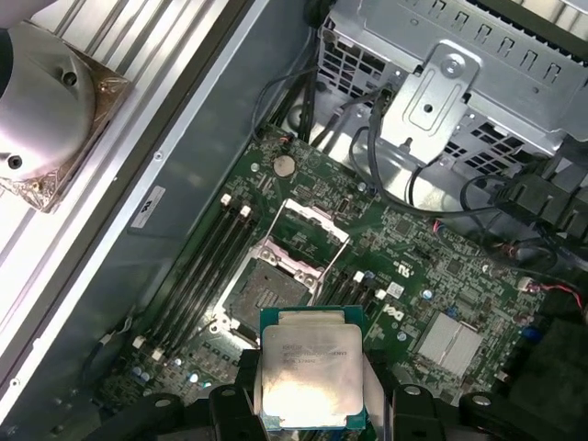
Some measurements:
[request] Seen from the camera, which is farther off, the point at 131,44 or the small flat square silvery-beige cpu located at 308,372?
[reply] point at 131,44
